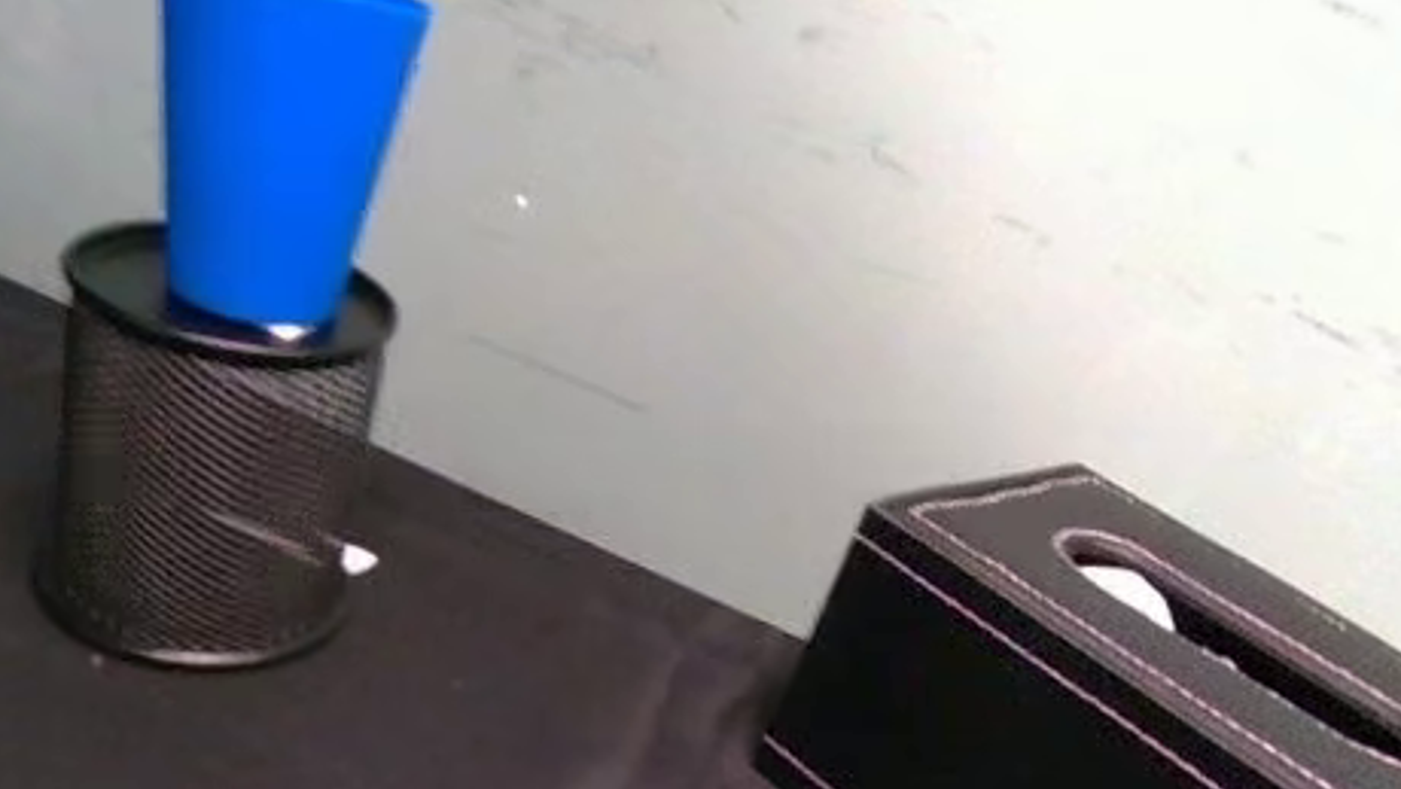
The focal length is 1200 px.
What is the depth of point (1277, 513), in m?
0.609
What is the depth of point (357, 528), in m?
0.415
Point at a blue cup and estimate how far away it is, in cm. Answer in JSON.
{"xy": [287, 50], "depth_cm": 26.1}
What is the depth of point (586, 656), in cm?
39.0
